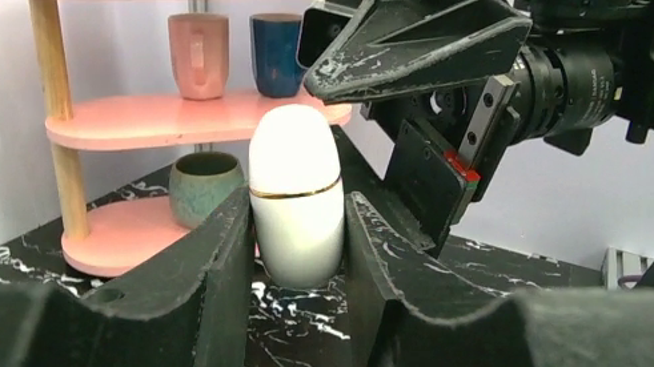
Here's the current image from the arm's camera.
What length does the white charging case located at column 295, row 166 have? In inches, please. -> Around 1.8in long.
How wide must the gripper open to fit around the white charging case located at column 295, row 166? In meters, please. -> It measures about 0.023m.
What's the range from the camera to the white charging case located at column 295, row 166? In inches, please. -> Around 4.8in.
